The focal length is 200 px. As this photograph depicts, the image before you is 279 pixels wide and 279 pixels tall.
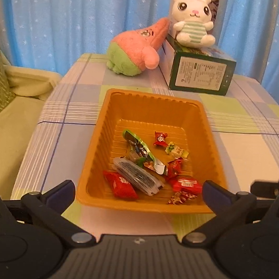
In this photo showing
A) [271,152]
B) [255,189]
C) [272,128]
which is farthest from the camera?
[272,128]

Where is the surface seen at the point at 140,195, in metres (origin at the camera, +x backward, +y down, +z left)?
(-0.312, 0.091, -0.002)

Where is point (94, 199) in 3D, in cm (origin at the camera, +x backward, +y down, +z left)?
(-23.5, 7.6, 5.7)

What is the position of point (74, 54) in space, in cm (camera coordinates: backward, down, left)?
(-99.0, -47.8, 36.8)

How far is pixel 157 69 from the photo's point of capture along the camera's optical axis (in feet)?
2.189

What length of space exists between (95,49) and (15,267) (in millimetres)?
1031

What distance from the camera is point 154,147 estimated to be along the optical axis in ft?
1.314

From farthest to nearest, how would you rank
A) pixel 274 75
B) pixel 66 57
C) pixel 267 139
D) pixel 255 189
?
pixel 66 57
pixel 274 75
pixel 267 139
pixel 255 189

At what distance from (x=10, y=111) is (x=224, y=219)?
1.158 meters

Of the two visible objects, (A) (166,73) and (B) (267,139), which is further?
(A) (166,73)

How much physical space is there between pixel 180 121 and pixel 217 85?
23.8 centimetres

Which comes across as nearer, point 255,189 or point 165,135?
point 255,189

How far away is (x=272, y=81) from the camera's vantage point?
0.844m

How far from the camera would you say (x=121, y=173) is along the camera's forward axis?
31.6 cm

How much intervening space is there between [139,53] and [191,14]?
196 millimetres

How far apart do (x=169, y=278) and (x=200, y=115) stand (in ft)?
1.278

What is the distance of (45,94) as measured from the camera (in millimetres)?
1017

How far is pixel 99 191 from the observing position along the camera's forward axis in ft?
0.969

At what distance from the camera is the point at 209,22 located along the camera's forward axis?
0.481 m

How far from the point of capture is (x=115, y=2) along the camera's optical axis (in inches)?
28.32

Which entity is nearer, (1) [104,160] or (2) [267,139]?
(1) [104,160]

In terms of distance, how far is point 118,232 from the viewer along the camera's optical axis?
26.8cm

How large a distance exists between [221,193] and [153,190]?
19.6cm
